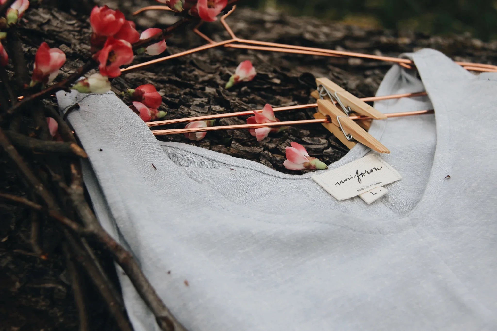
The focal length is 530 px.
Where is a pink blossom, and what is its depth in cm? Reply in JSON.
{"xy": [301, 158], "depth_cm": 41.6}
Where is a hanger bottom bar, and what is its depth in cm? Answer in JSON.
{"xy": [279, 123], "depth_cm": 44.3}
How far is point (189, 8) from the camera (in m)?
0.361
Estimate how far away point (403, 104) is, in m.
0.499
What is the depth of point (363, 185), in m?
0.404
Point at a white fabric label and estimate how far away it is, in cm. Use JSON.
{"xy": [357, 177], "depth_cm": 41.1}
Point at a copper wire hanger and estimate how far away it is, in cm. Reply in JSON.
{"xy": [288, 50], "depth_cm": 55.2}
